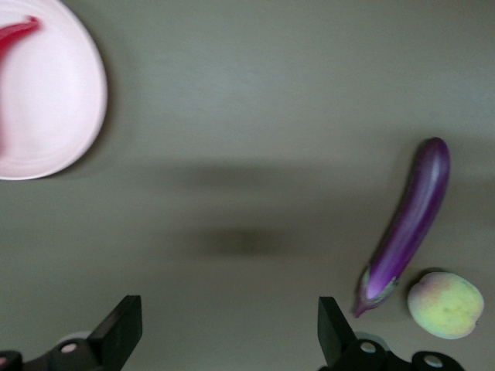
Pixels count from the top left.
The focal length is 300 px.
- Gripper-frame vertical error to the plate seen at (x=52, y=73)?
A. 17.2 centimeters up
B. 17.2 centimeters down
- A.
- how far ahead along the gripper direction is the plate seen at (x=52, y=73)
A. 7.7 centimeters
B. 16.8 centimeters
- B.
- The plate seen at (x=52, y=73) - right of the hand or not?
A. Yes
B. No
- B.
